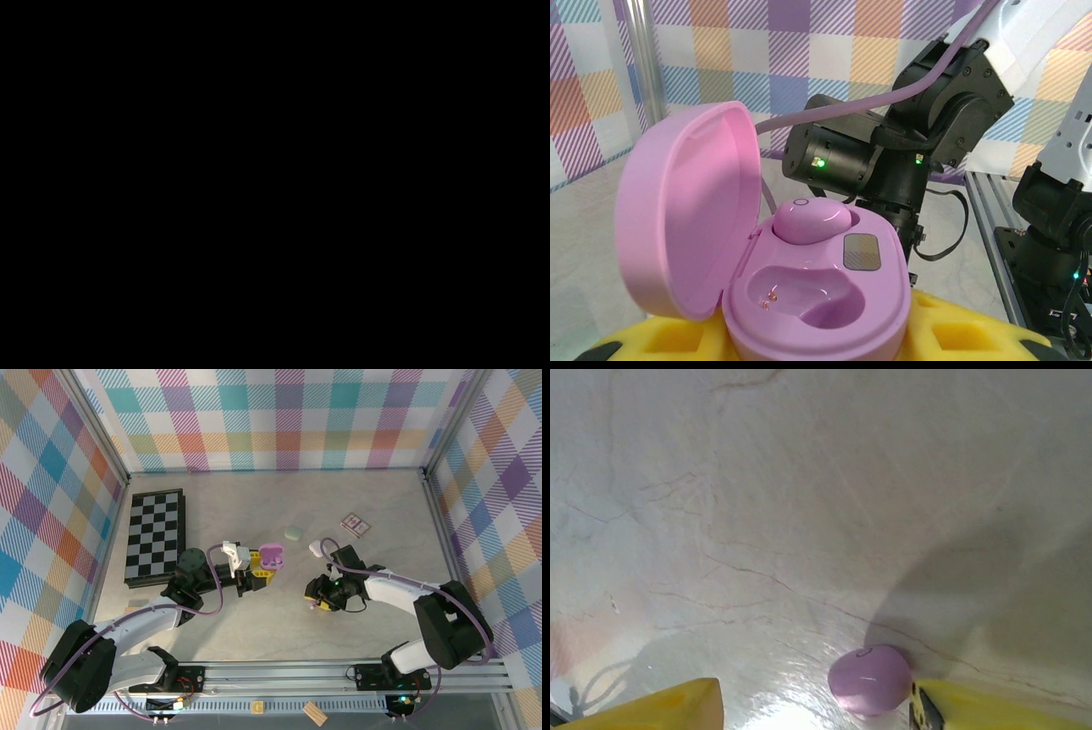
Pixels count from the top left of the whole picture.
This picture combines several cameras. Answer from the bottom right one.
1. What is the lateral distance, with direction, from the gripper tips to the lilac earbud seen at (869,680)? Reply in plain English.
I need to move sideways to line up with the lilac earbud seen at (869,680), and the move is 1.2 centimetres to the right.
